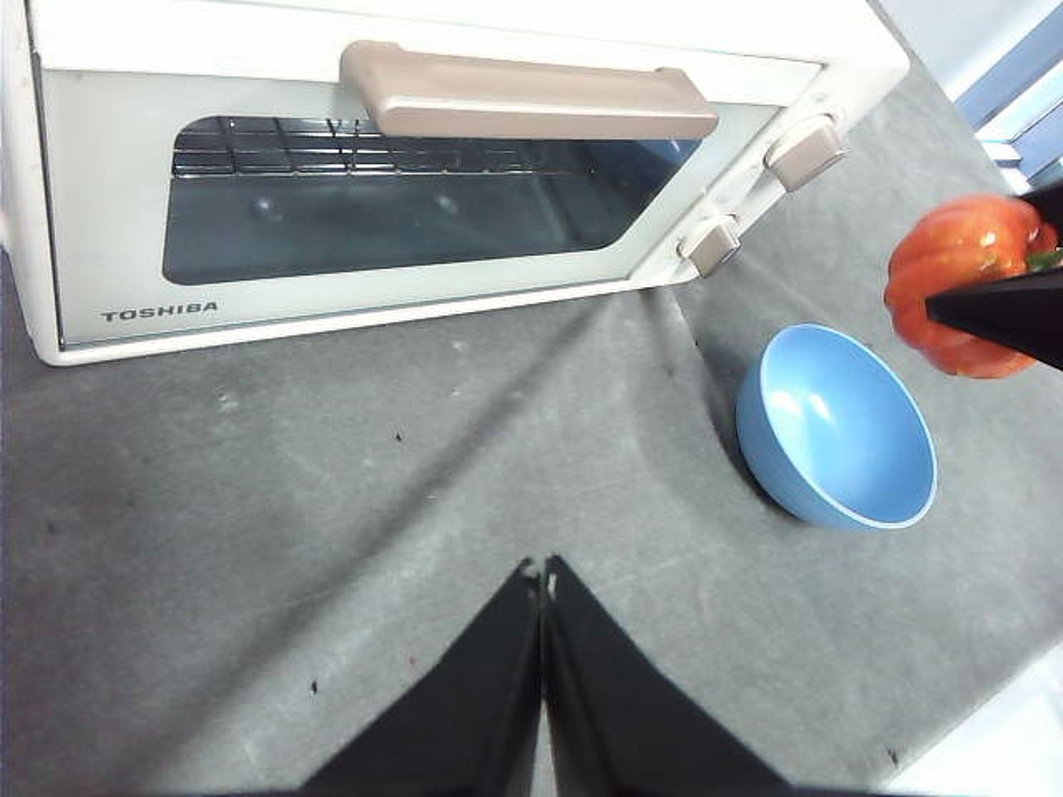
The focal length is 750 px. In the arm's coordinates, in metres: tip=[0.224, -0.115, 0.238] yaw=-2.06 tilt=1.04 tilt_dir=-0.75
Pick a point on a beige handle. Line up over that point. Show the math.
Beige handle: pixel (416, 92)
Spot straight below the gripper: (319, 772)
Error right in the image ≈ -0.033 m, ignoring height (the point only appears right of the landing spot because of the viewpoint)
Error up in the image ≈ 0.145 m
Image right, in the arm's axes = (cos(yaw), sin(yaw)) = (cos(-2.06), sin(-2.06)) = (-0.470, -0.883)
Image up, in the arm's axes = (-sin(yaw), cos(yaw)) = (0.883, -0.470)
Move = error right * image right + error up * image up = -0.033 * (-0.470, -0.883) + 0.145 * (0.883, -0.470) = (0.144, -0.039) m
Target = tip + move = (0.224, -0.115) + (0.144, -0.039) = (0.368, -0.154) m
Distance to move = sqrt(0.144^2 + (-0.039)^2) = 0.149 m
Lined up before moving (within 0.02 m)? 0.149 >= 0.02, so no
